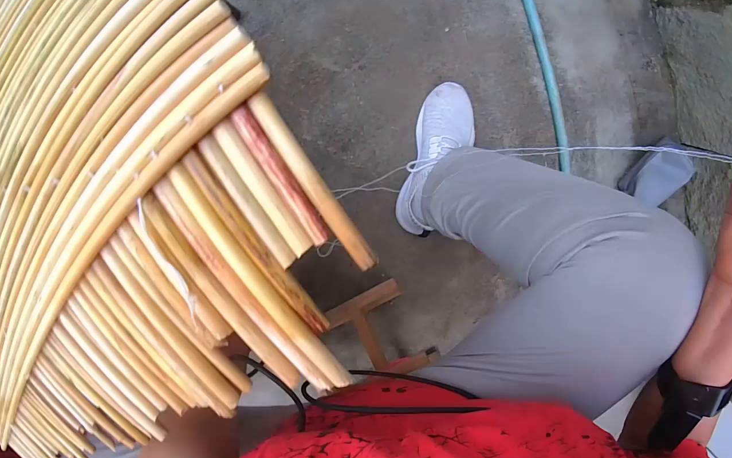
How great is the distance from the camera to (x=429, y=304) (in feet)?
2.261

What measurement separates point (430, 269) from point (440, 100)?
0.310 m

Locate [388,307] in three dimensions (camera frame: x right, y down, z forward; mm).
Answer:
(44, 152, 678)

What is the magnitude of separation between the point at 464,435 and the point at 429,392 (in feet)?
0.446

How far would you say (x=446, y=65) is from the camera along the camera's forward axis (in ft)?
1.801

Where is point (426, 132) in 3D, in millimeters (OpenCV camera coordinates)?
(93, -155, 543)

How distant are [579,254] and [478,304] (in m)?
0.473

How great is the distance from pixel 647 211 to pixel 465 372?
0.230 metres

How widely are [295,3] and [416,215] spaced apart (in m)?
0.415

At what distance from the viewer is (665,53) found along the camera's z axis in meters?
0.475

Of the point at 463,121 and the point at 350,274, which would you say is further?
the point at 350,274

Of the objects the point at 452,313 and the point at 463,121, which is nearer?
the point at 463,121

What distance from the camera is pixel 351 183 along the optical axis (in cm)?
60.7

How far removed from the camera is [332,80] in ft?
1.777

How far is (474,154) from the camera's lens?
0.423 metres

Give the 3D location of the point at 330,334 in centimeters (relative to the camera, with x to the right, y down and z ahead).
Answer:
(-7.3, 20.7, 67.4)

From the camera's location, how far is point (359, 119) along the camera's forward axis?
0.566m

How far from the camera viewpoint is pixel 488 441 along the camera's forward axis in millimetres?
166

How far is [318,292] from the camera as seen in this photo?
0.639 meters

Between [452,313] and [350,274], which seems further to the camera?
[452,313]

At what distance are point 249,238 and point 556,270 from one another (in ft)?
0.846
